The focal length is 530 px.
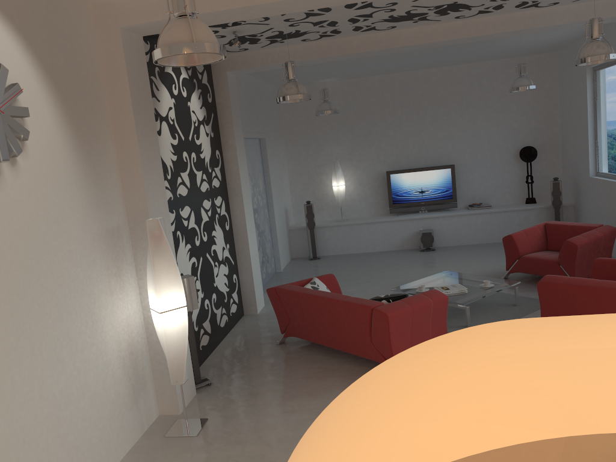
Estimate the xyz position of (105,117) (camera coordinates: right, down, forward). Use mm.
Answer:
(-1626, -911, 4284)

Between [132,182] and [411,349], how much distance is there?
3642mm

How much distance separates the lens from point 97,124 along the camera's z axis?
416cm

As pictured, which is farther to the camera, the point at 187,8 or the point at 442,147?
the point at 442,147

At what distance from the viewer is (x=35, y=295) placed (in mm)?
3294

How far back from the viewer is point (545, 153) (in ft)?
34.6

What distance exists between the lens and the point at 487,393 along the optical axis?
94cm

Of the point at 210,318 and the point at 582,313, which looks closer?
the point at 582,313

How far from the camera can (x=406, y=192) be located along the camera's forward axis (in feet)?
35.6

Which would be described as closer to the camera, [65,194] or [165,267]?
[65,194]

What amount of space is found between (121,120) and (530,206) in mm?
8187

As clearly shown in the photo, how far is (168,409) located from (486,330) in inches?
162

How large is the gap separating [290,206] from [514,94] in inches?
197

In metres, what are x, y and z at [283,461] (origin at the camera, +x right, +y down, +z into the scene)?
(-0.18, 1.65, 3.83)

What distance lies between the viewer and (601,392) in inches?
34.2

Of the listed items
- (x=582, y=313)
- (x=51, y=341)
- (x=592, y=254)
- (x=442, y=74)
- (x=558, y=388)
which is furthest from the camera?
(x=442, y=74)

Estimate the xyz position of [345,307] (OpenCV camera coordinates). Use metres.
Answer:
(0.35, 0.72, 5.03)

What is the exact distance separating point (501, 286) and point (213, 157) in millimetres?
3906

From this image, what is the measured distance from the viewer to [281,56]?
6814 mm

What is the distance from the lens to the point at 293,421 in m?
4.38

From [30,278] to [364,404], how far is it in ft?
9.14

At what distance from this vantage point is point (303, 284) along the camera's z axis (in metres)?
6.09

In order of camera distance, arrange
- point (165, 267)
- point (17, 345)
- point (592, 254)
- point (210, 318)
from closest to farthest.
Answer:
1. point (17, 345)
2. point (165, 267)
3. point (210, 318)
4. point (592, 254)
